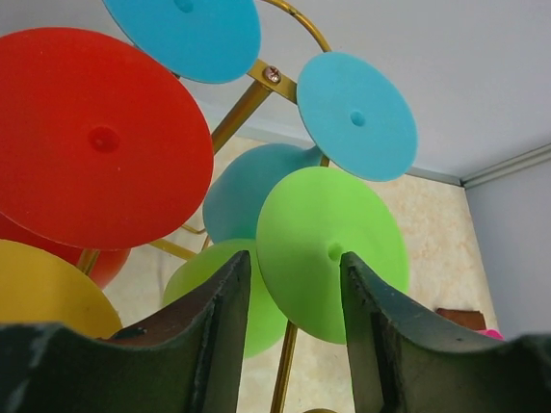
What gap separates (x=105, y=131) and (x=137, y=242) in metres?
0.037

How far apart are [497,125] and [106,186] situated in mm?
796

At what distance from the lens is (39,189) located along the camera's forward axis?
0.341ft

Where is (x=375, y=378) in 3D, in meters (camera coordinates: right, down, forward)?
(0.022, 0.038, 0.081)

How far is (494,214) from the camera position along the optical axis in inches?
36.55

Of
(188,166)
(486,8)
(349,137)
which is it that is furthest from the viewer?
(486,8)

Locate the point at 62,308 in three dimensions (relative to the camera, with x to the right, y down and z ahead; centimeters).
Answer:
(-5.7, 2.7, 10.2)

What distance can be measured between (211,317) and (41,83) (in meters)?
0.084

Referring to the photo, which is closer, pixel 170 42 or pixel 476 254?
pixel 170 42

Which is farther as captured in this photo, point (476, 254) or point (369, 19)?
point (476, 254)

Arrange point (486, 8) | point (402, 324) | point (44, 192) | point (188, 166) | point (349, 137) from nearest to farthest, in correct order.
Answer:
point (402, 324), point (44, 192), point (188, 166), point (349, 137), point (486, 8)

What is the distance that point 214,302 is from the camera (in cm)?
9.4

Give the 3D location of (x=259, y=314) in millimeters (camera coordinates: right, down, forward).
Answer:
(-9, 59, 204)

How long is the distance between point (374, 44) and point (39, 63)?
44.7cm

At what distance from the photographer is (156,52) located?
0.456 feet

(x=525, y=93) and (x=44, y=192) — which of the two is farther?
(x=525, y=93)

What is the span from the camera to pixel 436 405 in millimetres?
54

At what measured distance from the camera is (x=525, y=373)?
0.109 ft

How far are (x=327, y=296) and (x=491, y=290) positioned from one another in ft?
3.097

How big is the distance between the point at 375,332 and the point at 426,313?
1.4 cm

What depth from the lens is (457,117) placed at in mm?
677

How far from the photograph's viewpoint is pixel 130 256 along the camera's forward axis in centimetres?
44.1

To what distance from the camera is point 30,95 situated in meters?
0.109
